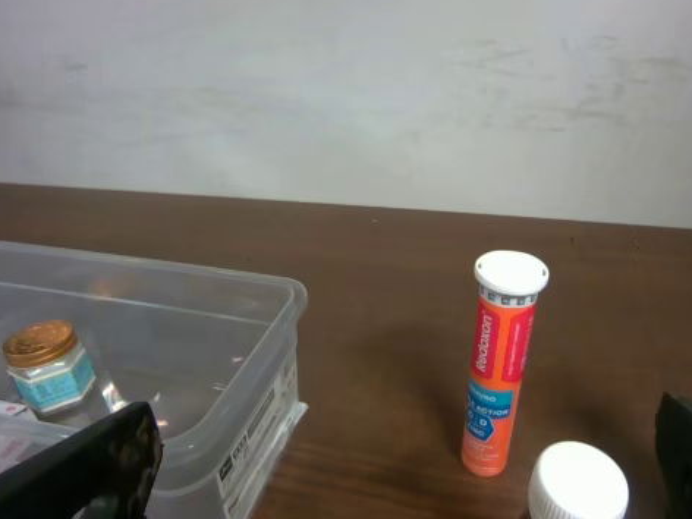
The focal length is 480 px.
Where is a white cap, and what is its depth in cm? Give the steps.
Location: (576, 481)
Edge pixels: (531, 480), (625, 480)
Apparent size = 625 - 531 = 94 px
True size ≈ 3.0 cm
Depth = focal length * true size / apparent size = 480 * 3.0 / 94 = 15.3 cm
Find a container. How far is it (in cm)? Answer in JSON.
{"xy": [512, 274], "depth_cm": 22.0}
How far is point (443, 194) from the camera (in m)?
0.60
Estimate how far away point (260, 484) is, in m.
0.26
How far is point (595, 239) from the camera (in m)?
0.55
